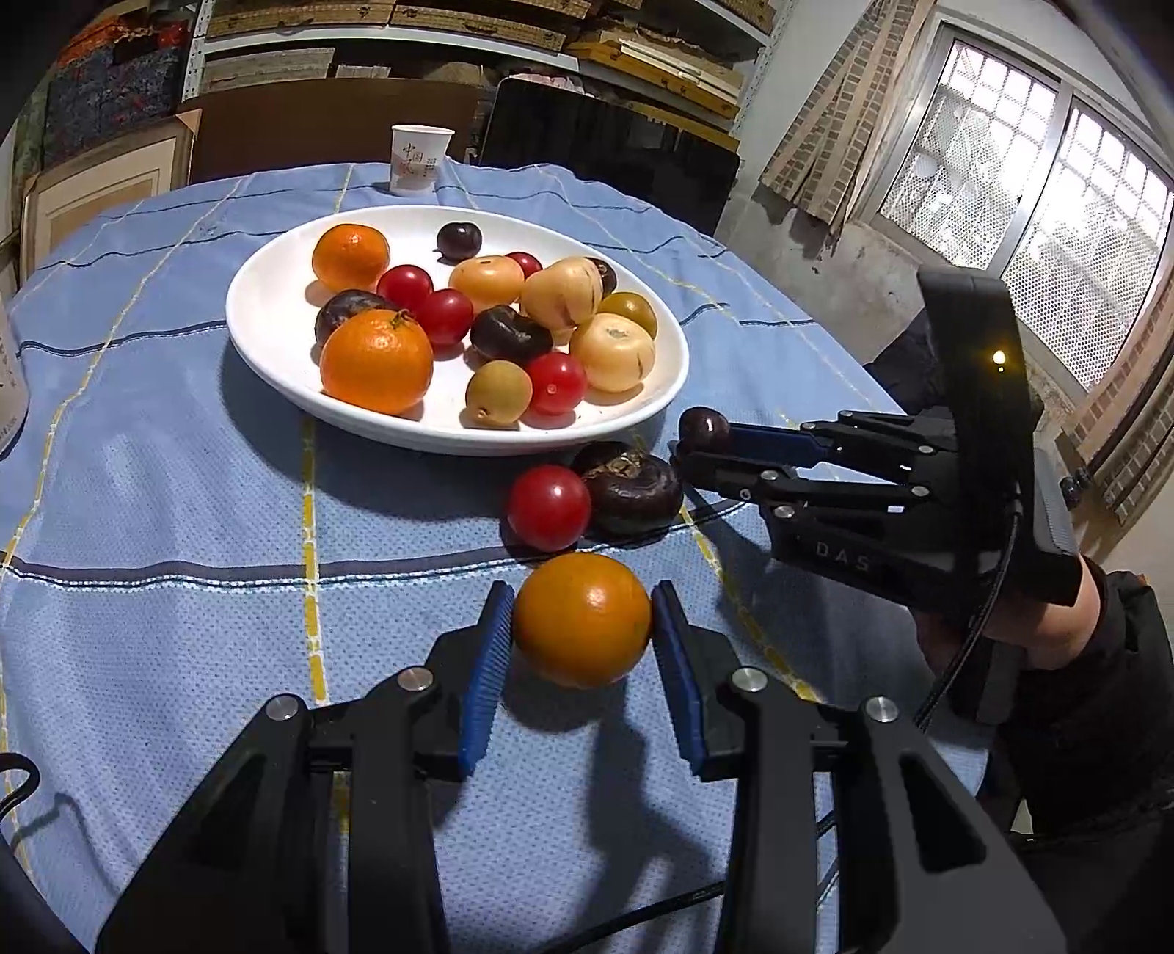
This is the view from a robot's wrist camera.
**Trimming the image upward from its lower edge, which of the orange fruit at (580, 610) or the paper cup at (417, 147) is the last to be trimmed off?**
the paper cup

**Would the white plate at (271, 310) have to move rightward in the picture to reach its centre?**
yes

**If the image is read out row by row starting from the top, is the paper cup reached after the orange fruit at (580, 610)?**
no

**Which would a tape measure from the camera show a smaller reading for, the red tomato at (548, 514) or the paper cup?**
the red tomato

